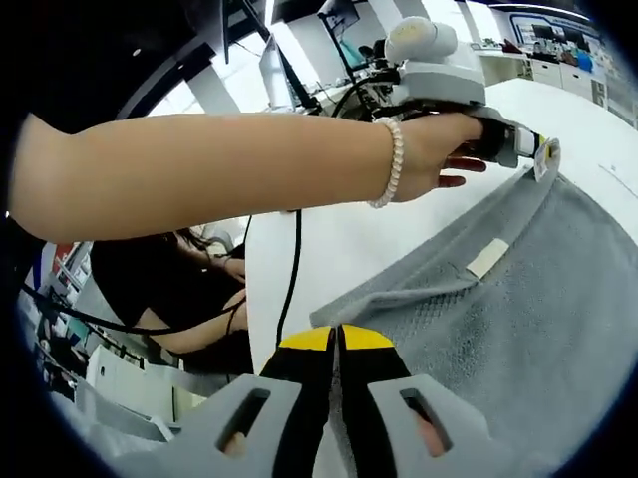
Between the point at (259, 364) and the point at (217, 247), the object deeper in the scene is the point at (217, 247).
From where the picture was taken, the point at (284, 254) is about 294 mm away.
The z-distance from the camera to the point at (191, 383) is 306 mm.
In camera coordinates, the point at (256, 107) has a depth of 3630 mm.
